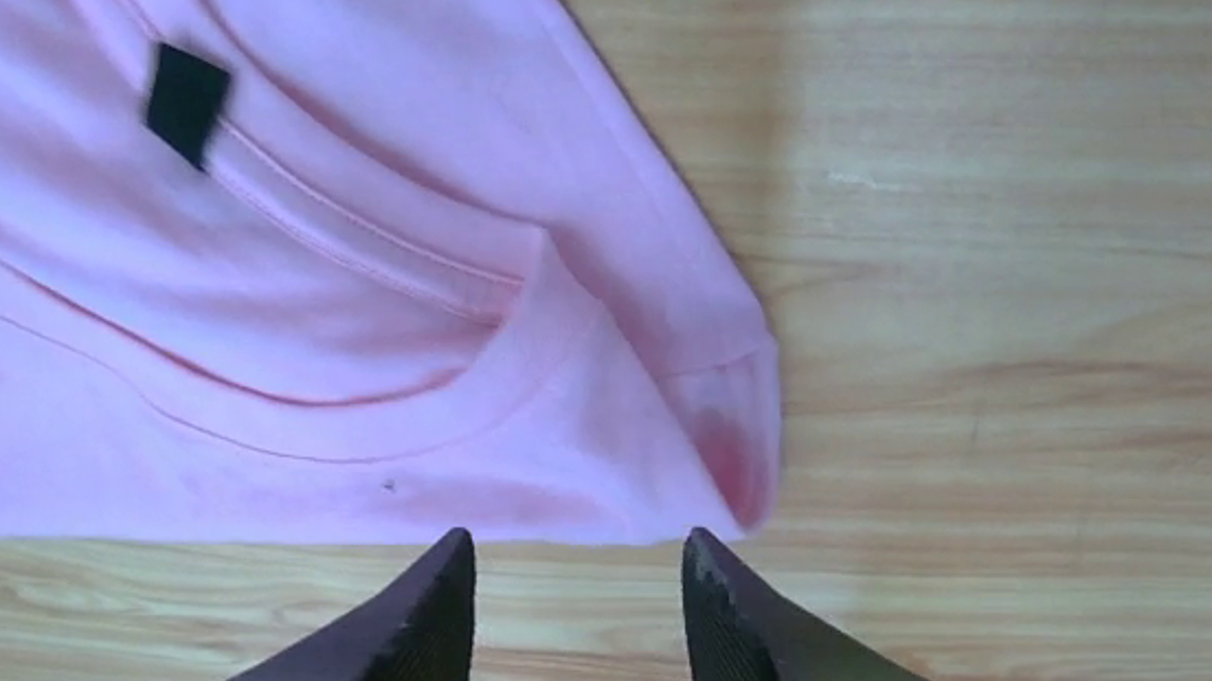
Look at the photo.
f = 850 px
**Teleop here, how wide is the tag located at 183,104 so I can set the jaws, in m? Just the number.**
0.015

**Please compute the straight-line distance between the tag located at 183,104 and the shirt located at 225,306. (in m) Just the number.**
0.043

